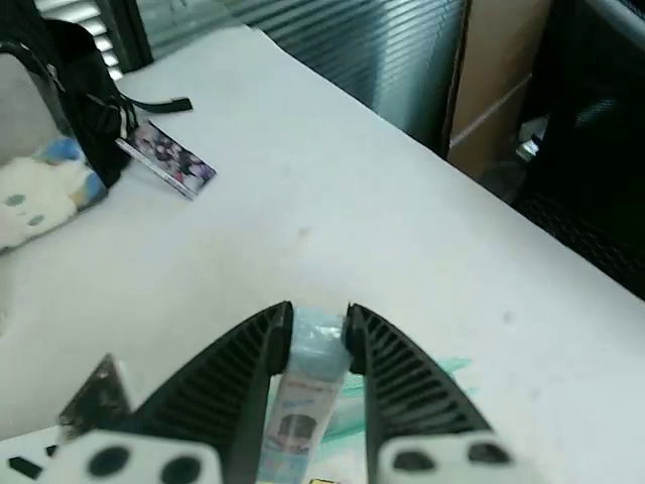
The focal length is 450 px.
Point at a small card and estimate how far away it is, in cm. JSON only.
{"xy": [166, 157], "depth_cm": 52.0}
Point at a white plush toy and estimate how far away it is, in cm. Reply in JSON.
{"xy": [34, 197], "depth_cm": 44.0}
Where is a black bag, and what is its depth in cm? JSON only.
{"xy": [71, 72], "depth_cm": 43.1}
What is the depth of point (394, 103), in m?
1.16
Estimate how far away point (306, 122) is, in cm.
60.4
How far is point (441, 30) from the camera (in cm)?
108.3
